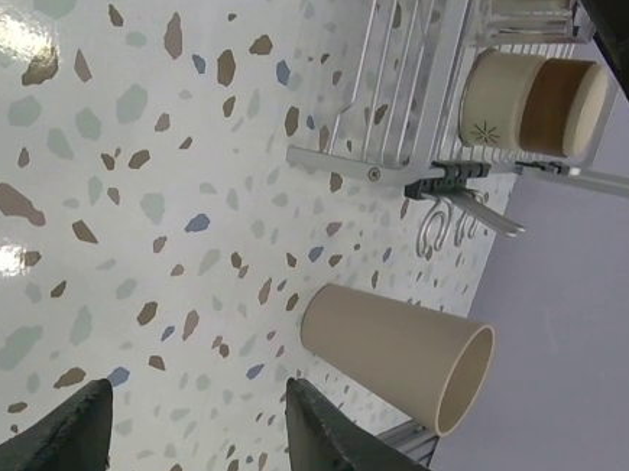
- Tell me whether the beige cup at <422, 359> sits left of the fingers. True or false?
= false
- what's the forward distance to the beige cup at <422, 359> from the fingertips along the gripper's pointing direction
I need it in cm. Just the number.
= 14.0
